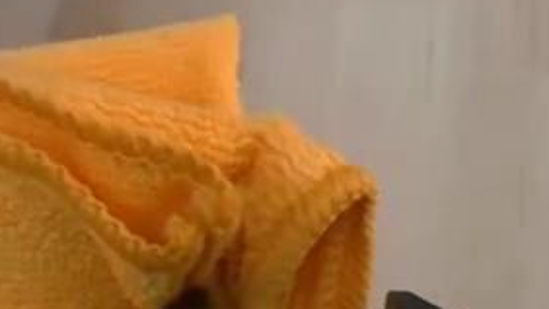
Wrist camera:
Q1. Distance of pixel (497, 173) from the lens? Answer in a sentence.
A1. Looking through the camera, pixel (497, 173) is about 14.6 centimetres away.

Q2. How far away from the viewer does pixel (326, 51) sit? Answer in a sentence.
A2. Relative to the camera, pixel (326, 51) sits at a depth of 15.3 centimetres.

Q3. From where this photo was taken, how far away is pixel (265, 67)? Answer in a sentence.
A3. Pixel (265, 67) sits 15.1 centimetres from the camera.

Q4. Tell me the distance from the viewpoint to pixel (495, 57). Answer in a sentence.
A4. The distance from the camera to pixel (495, 57) is 15.5 centimetres.

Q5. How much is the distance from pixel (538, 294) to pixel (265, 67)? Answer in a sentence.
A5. Pixel (265, 67) lies at a distance from pixel (538, 294) of about 7.9 centimetres.

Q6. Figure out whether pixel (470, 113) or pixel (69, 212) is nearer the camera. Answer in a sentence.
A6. Comparing pixel (69, 212) and pixel (470, 113), the smaller distance from the camera belongs to pixel (69, 212).

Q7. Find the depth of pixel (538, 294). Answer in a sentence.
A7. In this image, the depth of pixel (538, 294) is roughly 13.8 centimetres.

